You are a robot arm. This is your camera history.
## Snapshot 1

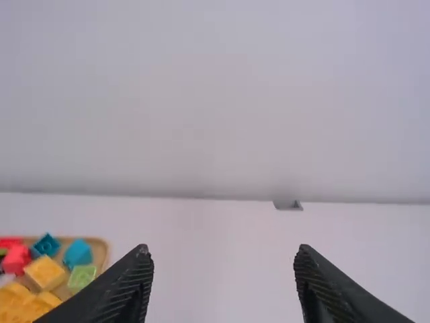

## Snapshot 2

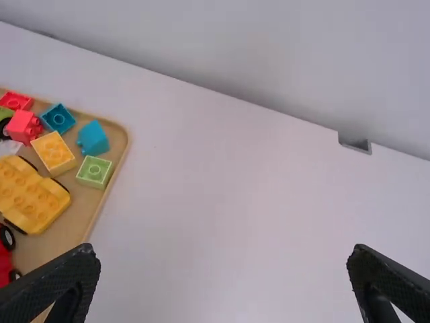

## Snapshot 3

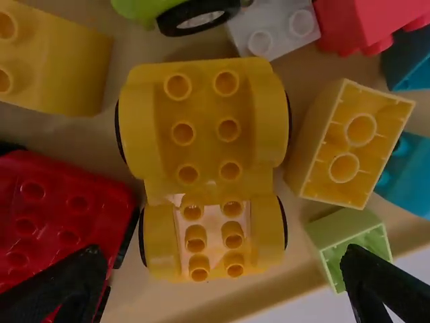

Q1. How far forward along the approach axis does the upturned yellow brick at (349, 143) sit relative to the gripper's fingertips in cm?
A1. ~2.6 cm

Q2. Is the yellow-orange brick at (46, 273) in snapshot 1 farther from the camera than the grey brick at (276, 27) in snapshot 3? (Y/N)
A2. Y

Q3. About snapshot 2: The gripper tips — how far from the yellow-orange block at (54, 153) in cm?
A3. ~30.3 cm

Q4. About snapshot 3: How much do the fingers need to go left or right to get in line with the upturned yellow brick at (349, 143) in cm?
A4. 5.0 cm to the right

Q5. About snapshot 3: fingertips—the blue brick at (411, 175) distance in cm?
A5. ~9.2 cm

